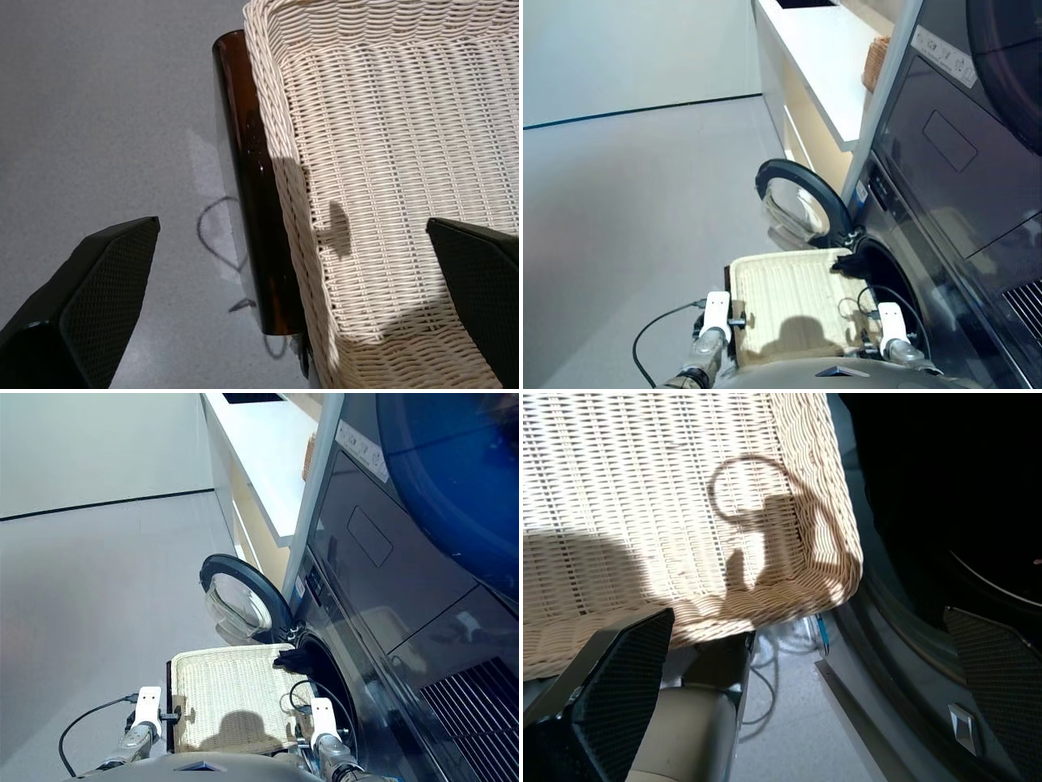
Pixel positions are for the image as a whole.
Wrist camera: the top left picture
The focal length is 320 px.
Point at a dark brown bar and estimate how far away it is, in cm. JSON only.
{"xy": [255, 202], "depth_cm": 28.0}
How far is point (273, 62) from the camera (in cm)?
22.8
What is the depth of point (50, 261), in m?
0.640
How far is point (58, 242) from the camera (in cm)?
64.4
